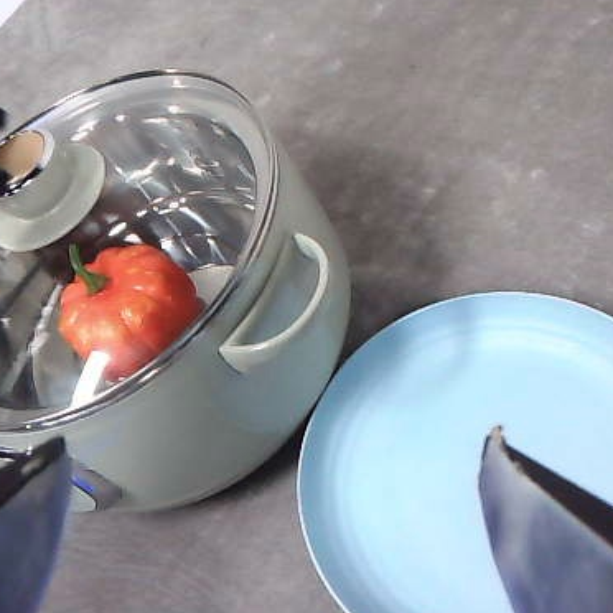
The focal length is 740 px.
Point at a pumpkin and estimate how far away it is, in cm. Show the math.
Location: (127, 302)
Opposite edges: (71, 344), (163, 252)
Size in the image = sqrt((163 - 71)^2 + (344 - 252)^2) = 130 px
True size ≈ 7.4 cm
Depth = focal length * true size / size in the image = 740 * 7.4 / 130 = 42.1 cm
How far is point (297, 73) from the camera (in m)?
0.631
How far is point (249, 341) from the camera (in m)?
0.353
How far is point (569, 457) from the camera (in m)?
0.376
